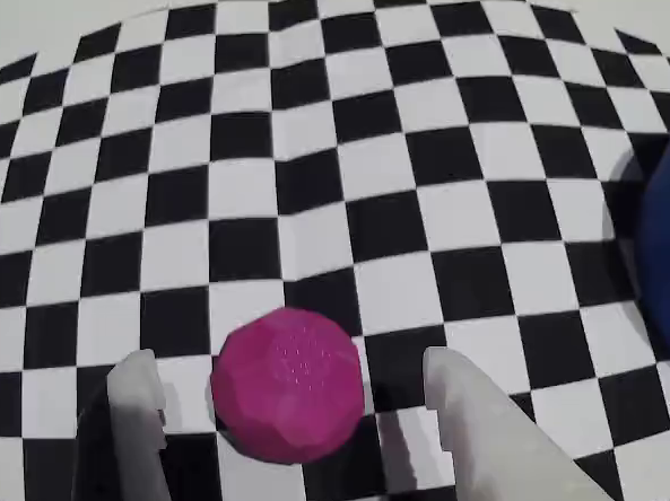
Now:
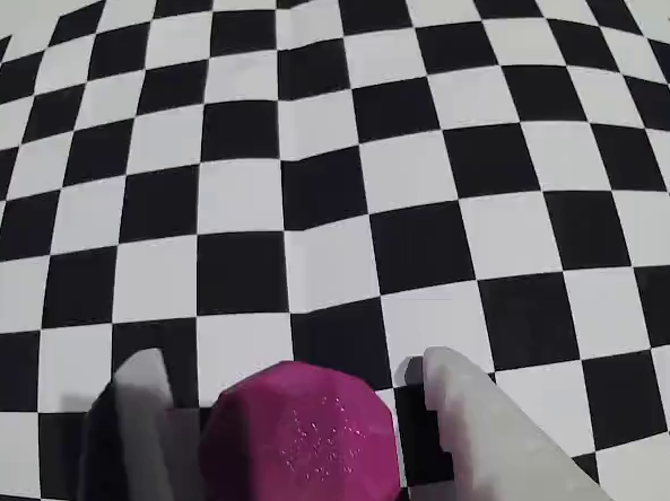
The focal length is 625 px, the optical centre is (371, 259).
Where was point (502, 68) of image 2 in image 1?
[456, 79]
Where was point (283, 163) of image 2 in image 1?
[276, 162]
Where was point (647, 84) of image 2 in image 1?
[586, 88]
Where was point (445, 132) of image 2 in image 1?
[407, 135]
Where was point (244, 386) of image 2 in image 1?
[245, 327]
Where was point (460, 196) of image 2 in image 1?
[417, 186]
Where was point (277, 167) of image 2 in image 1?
[272, 166]
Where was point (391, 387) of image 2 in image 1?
[361, 335]
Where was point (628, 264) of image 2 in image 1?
[559, 238]
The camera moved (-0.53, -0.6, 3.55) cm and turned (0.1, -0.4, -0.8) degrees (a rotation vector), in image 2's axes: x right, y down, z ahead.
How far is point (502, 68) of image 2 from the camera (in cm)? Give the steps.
Match in image 1: (456, 79)
Lens distortion: too large to triangulate
Depth by eye ≈ 15.7 cm
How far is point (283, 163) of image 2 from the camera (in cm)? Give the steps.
Match in image 1: (276, 162)
Lens distortion: small
Without the rotation = (276, 162) rotated by (-0.1, 0.4, 0.8) degrees = (282, 162)
Shift in x = 282 - 283 = -1 px, too small to triangulate
Depth by eye ≈ 15.0 cm
